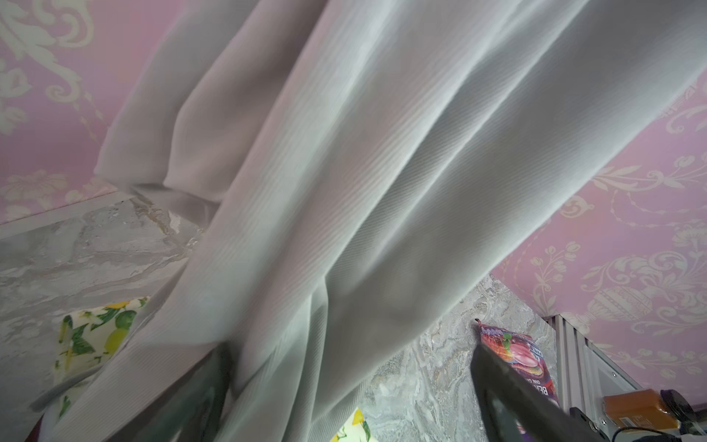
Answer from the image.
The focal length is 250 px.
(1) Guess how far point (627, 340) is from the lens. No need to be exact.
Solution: Its depth is about 55cm.
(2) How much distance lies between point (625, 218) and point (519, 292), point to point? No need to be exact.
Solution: It's about 26cm.
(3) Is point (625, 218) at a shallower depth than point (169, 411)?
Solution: no
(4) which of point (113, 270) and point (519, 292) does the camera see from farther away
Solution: It's point (519, 292).
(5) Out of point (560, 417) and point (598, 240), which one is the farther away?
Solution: Point (598, 240) is further away.
